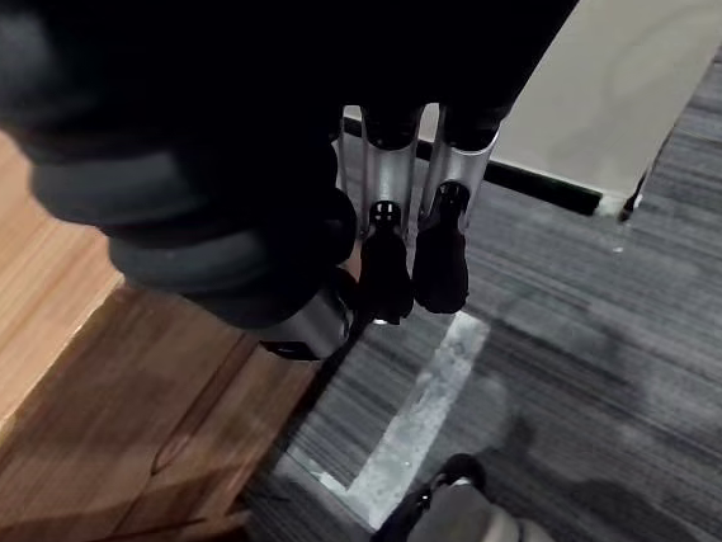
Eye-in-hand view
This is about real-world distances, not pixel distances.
> Please estimate how far the point at (x=699, y=144) lies from the point at (x=473, y=403). A rough figure will do.
0.49m.
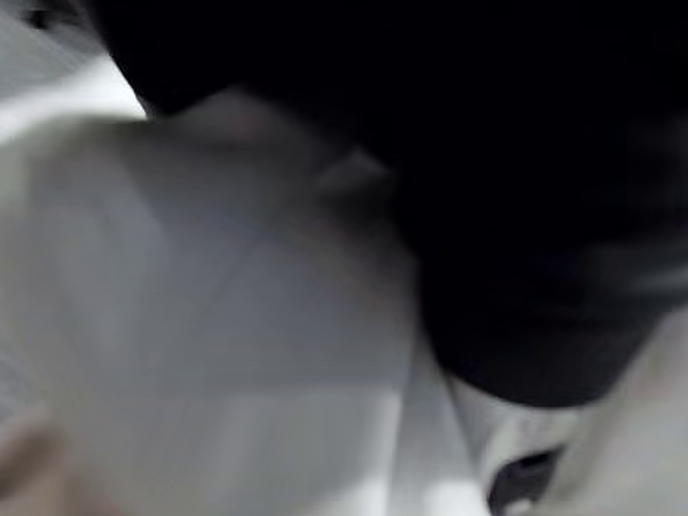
> Please estimate how far the point at (x=202, y=394) lies from the point at (x=425, y=494). A rough figure will do.
0.04m.
